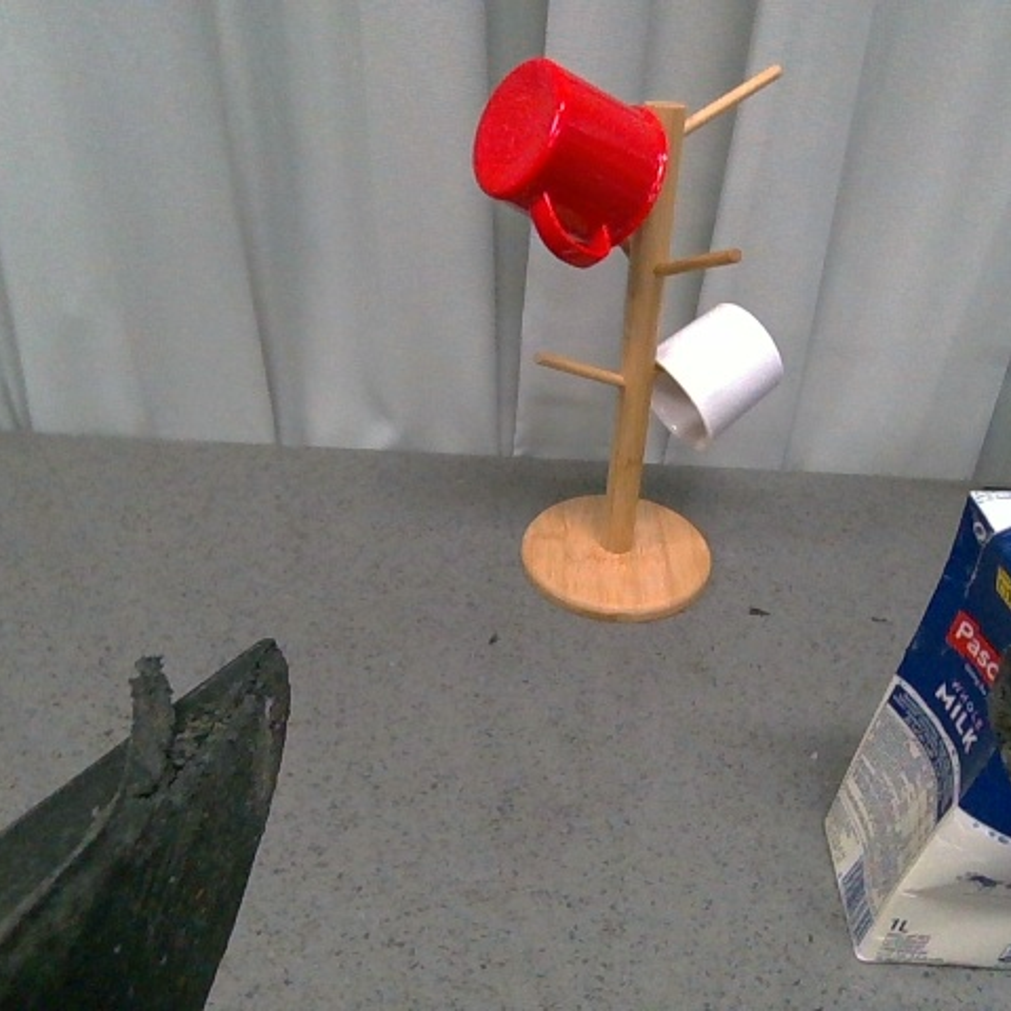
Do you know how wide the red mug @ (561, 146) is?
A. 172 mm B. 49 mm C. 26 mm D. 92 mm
D. 92 mm
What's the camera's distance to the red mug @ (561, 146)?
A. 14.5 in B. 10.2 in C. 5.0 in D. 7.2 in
A. 14.5 in
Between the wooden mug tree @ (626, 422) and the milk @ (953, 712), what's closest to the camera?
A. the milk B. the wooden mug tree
A. the milk
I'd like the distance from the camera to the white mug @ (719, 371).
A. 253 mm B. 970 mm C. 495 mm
C. 495 mm
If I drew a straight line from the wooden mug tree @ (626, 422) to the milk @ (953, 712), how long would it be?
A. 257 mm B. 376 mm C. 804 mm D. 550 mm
A. 257 mm
